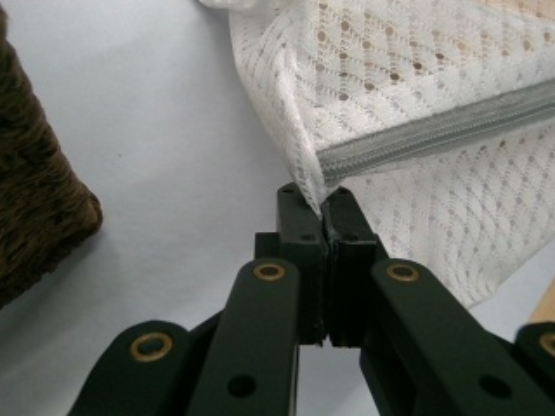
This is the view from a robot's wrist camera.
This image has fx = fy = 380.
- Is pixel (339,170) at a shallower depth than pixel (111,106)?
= yes
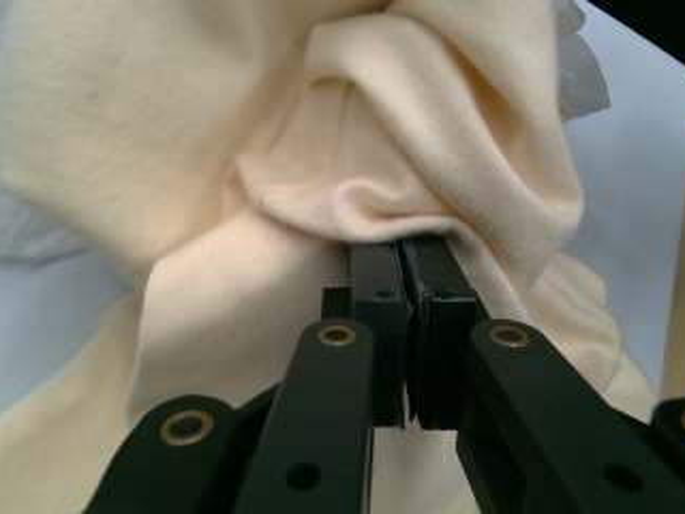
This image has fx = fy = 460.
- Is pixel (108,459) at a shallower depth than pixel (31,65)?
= no
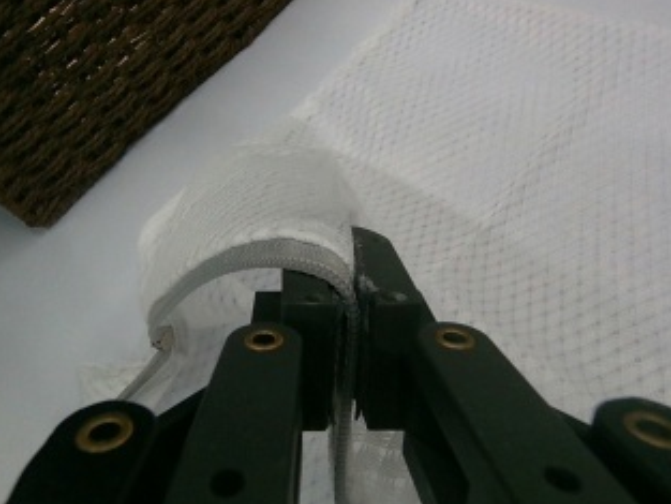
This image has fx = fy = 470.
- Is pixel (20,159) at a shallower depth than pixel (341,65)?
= yes
